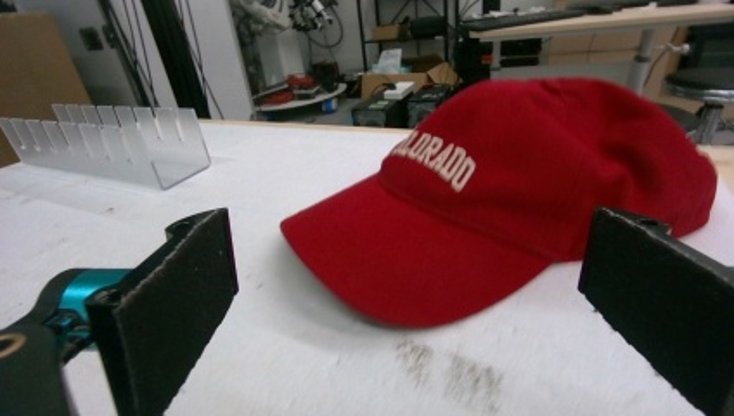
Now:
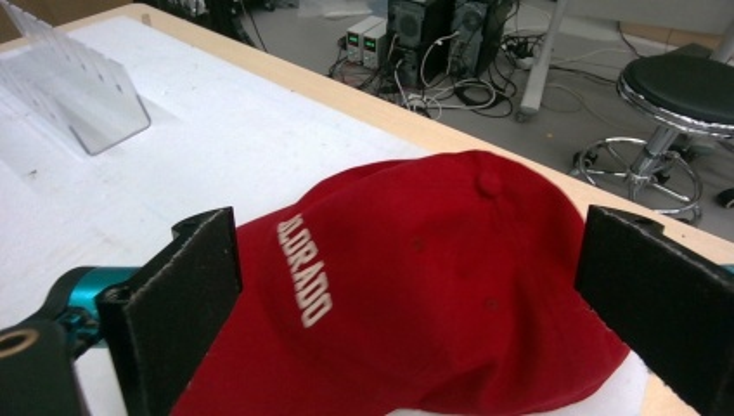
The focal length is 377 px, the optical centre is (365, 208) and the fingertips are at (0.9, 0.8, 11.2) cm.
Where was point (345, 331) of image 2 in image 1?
[495, 181]
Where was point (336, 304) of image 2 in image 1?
[480, 163]
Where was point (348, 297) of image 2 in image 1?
[488, 154]
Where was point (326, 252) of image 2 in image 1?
[453, 136]
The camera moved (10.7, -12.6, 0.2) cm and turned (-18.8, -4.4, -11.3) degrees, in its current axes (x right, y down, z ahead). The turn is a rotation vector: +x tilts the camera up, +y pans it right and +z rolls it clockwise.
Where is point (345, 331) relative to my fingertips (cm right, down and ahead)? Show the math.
Same point in image 1: (495, 181)
Lens distortion: small
Corrected for the turn = (495, 181) rotated by (18.8, 4.4, 11.3) degrees = (555, 80)
Parallax in y = 80 - 331 = -251 px
Pixels from centre = 80 - 208 = -128 px
Depth = (focal length * move down - pixels from centre * move ahead) / parallax = (377 * (-12.6) - (-128) * 0.2) / (-251) = (-4750.2 - (-25.6)) / (-251) = -4724.6 / (-251) = 18.8 cm
Right of the camera = (x - centre x) * depth / focal length = (345 - 365) * 18.8 / 377 = -1.0 cm
Down from the camera = (y - centre y) * depth / focal length = (331 - 208) * 18.8 / 377 = 6.1 cm
From the fingertips = (right, down, depth) - fingertips = (-1.0, 6.1, 18.8) - (0.9, 0.8, 11.2) = (-1.9, 5.3, 7.6) cm
Between the fingers? no
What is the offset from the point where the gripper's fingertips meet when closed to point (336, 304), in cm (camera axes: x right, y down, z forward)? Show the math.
Same point in image 1: (480, 163)
Lens distortion: small
Corrected for the turn = (480, 163) rotated by (18.8, 4.4, 11.3) degrees = (545, 56)
Parallax in y = 56 - 304 = -248 px
Pixels from centre = 56 - 208 = -152 px
Depth = (focal length * move down - pixels from centre * move ahead) / parallax = (377 * (-12.6) - (-152) * 0.2) / (-248) = (-4750.2 - (-30.4)) / (-248) = -4719.8 / (-248) = 19.0 cm
Right of the camera = (x - centre x) * depth / focal length = (336 - 365) * 19.0 / 377 = -1.5 cm
Down from the camera = (y - centre y) * depth / focal length = (304 - 208) * 19.0 / 377 = 4.8 cm
From the fingertips = (right, down, depth) - fingertips = (-1.5, 4.8, 19.0) - (0.9, 0.8, 11.2) = (-2.4, 4.0, 7.8) cm
Between the fingers? no
